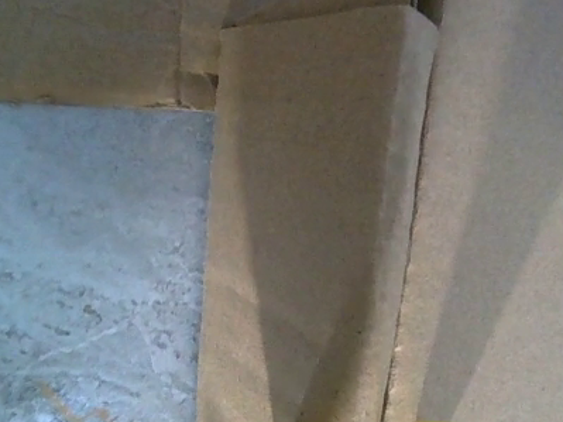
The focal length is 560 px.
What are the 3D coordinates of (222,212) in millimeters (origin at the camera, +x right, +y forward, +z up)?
(-11, 110, 0)

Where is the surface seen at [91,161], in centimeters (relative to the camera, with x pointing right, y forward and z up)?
(-3.4, 10.4, 0.9)

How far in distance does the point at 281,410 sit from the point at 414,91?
0.186ft

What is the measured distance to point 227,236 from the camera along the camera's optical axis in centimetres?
10.8

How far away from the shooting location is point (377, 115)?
75 mm

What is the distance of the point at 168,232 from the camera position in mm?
115

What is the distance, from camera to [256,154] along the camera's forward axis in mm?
99

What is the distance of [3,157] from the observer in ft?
0.32

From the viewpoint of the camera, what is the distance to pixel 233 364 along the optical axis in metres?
0.11

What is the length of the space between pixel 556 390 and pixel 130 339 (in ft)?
0.30

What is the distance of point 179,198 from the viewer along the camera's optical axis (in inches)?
4.54

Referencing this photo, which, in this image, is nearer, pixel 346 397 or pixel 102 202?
pixel 346 397

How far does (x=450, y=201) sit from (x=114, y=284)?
2.60 inches

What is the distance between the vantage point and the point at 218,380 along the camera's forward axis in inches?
4.45

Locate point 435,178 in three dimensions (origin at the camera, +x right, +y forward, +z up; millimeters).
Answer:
(22, 79, 5)

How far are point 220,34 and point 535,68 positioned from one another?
59 millimetres

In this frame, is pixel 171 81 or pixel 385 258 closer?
pixel 385 258

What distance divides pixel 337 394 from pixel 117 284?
0.05m

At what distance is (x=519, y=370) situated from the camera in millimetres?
104

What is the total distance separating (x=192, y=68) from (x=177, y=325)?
0.173ft

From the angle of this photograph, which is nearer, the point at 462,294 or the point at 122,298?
the point at 462,294
